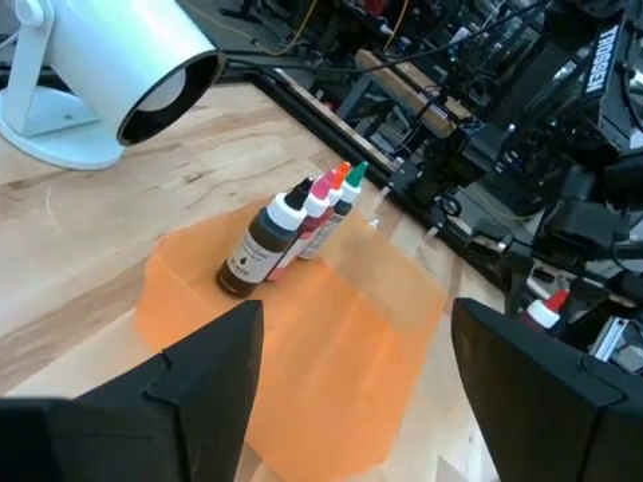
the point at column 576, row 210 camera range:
41.8 cm
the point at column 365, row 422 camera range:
35.5 cm
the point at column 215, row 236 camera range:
34.0 cm
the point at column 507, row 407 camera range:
7.9 cm
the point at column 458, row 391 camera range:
46.6 cm
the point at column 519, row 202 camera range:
353.4 cm
